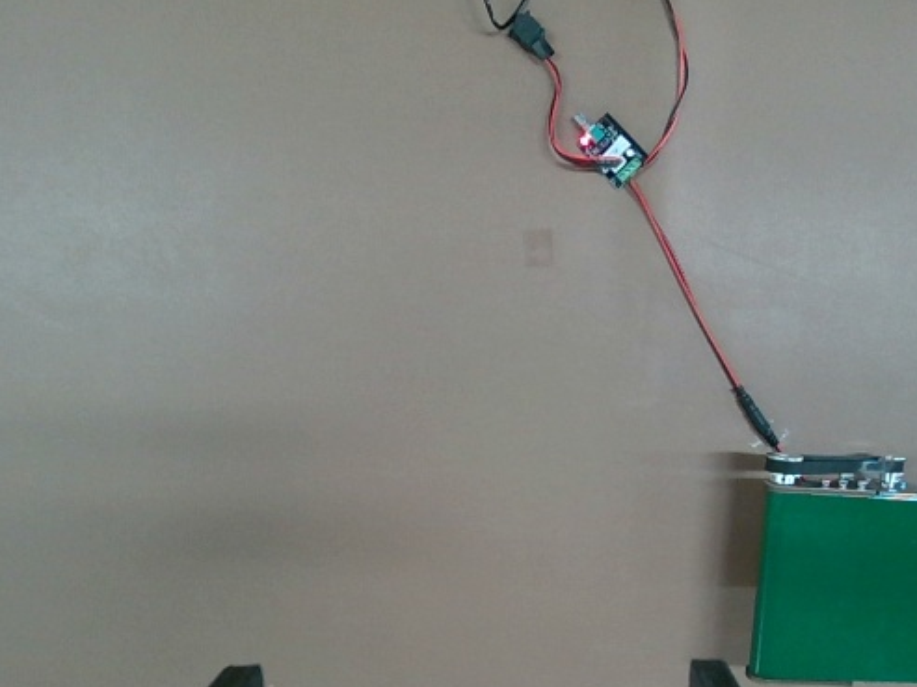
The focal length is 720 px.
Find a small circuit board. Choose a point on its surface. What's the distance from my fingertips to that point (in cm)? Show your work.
Where the fingertips would meet: at (481, 679), depth ≈ 16.4 cm
Small circuit board: at (605, 142), depth ≈ 56.9 cm
Ahead = object depth - fingertip depth = 56.9 - 16.4 = 40.5 cm
Right of the fingertips ≈ 7.3 cm
Down from the fingertips ≈ -27.1 cm
Straight-line distance = sqrt(ahead^2 + right^2 + down^2) = sqrt(40.5^2 + 7.3^2 + (-27.1)^2) = 49.3 cm
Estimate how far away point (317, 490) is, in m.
0.60
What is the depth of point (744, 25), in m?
0.57
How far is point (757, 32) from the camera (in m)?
0.57
